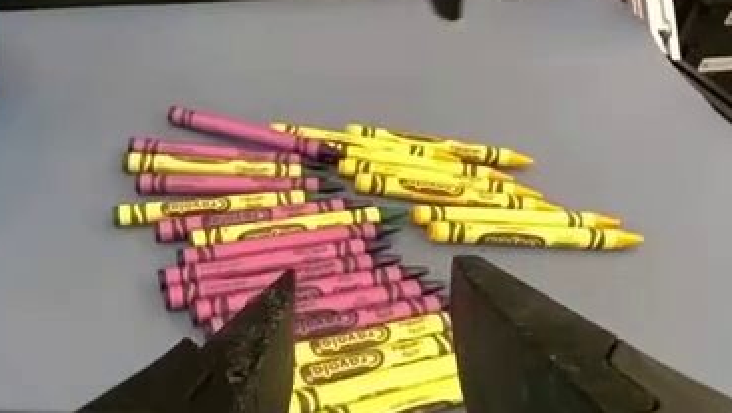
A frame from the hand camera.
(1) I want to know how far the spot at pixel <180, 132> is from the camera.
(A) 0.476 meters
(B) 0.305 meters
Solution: (B)
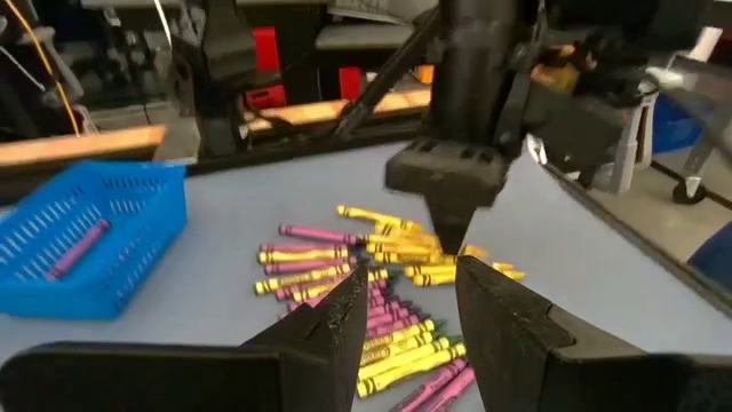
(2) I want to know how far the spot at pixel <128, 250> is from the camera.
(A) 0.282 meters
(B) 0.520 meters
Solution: (A)
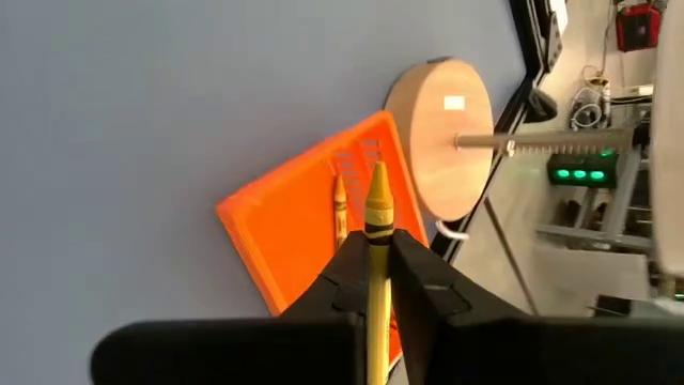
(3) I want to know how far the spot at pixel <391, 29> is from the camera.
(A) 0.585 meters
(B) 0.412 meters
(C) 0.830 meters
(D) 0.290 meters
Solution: (D)
